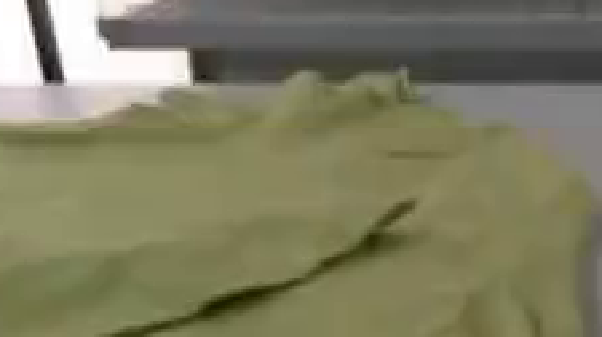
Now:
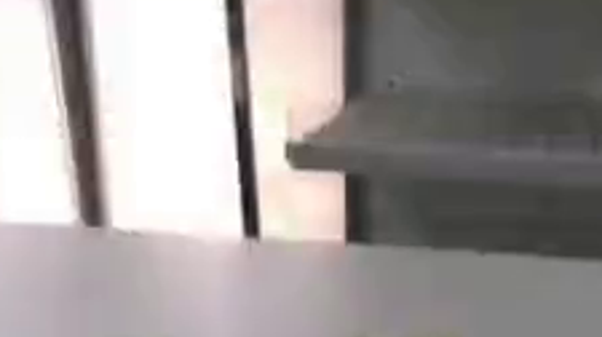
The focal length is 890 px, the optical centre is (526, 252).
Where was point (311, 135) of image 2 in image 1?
[130, 11]
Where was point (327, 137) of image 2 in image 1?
[147, 12]
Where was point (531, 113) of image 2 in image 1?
out of view
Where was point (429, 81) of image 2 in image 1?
out of view
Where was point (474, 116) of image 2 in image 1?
out of view
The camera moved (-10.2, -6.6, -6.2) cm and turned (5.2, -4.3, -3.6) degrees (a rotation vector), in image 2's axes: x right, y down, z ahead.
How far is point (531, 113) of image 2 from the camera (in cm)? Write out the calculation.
Match in image 1: out of view, so can't triangulate
Estimated depth: about 139.0 cm
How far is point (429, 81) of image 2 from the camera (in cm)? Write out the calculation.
Match in image 1: out of view, so can't triangulate
Estimated depth: about 154.1 cm
